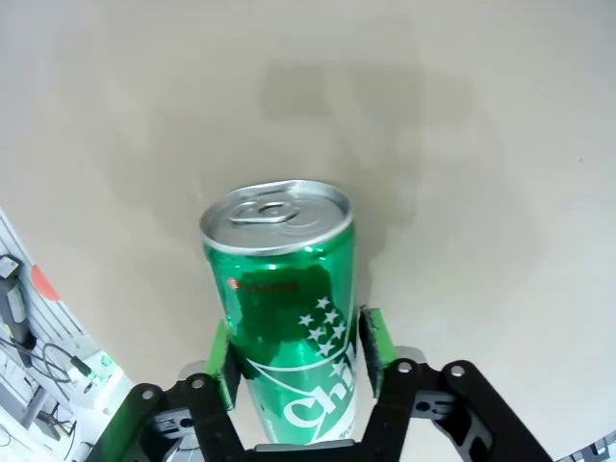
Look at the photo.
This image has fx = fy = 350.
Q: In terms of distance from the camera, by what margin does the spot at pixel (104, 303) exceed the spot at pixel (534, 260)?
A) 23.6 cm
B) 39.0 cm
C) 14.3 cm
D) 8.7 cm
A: D)
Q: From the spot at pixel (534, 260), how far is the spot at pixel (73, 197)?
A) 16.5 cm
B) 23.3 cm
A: B)
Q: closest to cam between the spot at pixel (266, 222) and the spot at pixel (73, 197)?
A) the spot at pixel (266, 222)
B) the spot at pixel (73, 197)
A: A)
